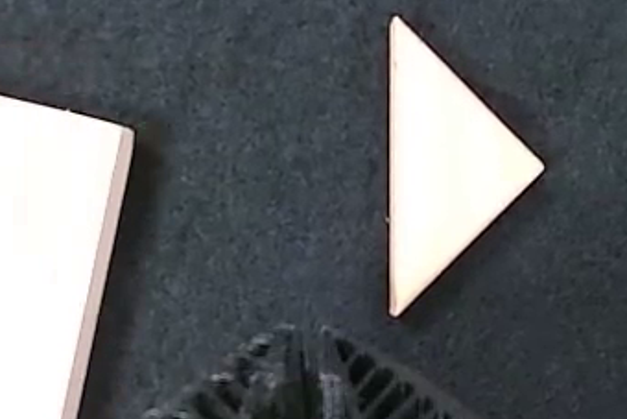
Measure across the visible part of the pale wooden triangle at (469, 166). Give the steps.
True size ≈ 2.6 cm
Edges: (388, 166), (543, 166)
Size in pixels = 543 - 388 = 155 px
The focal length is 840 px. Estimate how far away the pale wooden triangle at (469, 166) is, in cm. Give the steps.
Distance from the camera = focal length × true size / size in pixels = 840 × 2.6 / 155 = 14.1 cm
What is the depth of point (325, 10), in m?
0.14
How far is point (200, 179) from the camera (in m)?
0.14
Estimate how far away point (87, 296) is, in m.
0.14
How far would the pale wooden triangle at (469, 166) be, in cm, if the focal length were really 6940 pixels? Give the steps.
Distance from the camera = focal length × true size / size in pixels = 6940 × 2.6 / 155 = 116.4 cm
